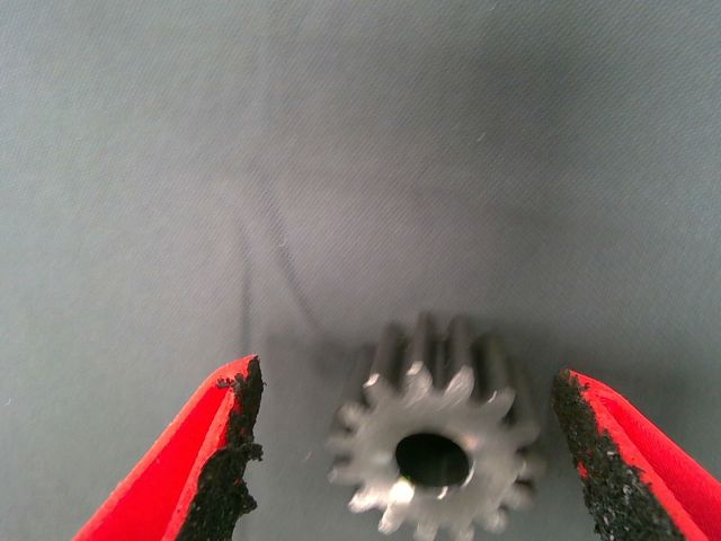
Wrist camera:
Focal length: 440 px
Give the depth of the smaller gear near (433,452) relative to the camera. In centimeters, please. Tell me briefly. Around 9.1 cm.
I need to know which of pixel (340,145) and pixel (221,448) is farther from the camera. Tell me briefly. Pixel (340,145) is more distant.
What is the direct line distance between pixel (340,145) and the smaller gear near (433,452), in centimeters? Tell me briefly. Close to 6.7 cm.
